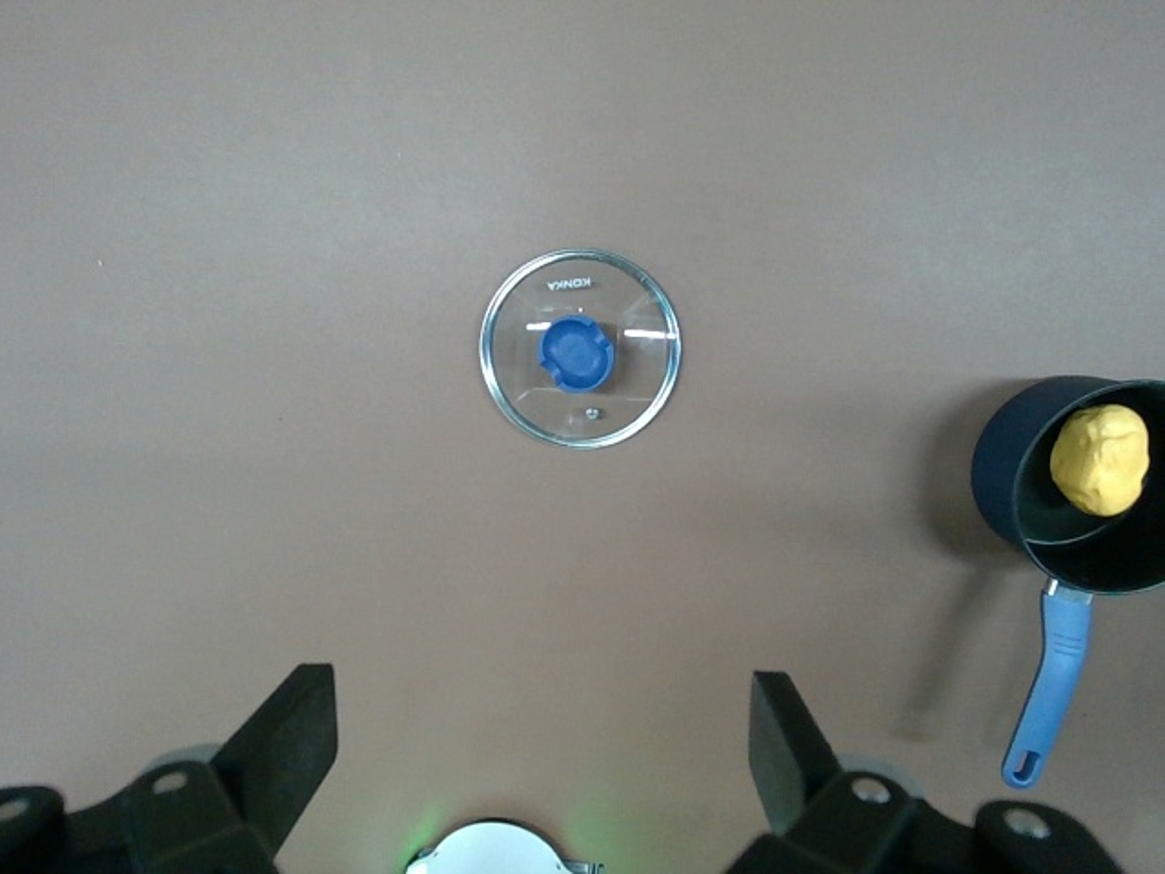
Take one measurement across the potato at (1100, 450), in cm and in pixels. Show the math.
Real span ≈ 9.2 cm
Opposite edges: (1100, 406), (1100, 516)
Span in the image = 516 − 406 = 110 px
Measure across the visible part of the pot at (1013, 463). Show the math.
Real span ≈ 26.8 cm
Opposite edges: (1068, 377), (1068, 709)
Span in the image = 709 − 377 = 332 px
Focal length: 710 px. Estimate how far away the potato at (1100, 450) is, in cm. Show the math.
Distance from the camera = focal length × real span / span in the image = 710 × 9.2 / 110 = 59.4 cm
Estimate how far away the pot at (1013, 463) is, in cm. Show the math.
Distance from the camera = focal length × real span / span in the image = 710 × 26.8 / 332 = 57.3 cm
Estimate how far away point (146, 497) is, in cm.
66.3
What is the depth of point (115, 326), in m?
0.631
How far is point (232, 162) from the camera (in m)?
0.597
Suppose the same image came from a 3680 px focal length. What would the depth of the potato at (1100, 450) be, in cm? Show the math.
Distance from the camera = focal length × real span / span in the image = 3680 × 9.2 / 110 = 307.8 cm
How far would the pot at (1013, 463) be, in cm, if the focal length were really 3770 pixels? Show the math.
Distance from the camera = focal length × real span / span in the image = 3770 × 26.8 / 332 = 304.3 cm
